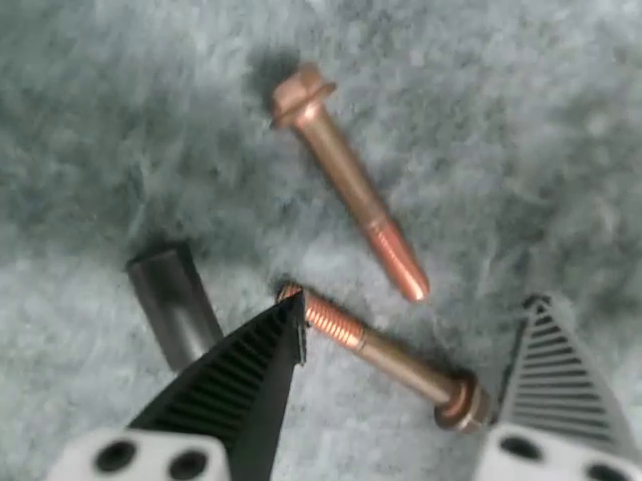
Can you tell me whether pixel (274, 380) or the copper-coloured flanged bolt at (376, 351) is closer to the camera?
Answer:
Pixel (274, 380)
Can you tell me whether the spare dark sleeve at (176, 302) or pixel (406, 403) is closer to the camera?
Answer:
The spare dark sleeve at (176, 302)
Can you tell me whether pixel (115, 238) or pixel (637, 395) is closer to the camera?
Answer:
Pixel (115, 238)
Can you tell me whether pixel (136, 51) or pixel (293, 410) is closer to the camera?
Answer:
Pixel (136, 51)
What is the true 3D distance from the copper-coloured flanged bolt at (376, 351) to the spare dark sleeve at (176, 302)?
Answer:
62 millimetres
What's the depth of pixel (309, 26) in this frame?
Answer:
128 millimetres
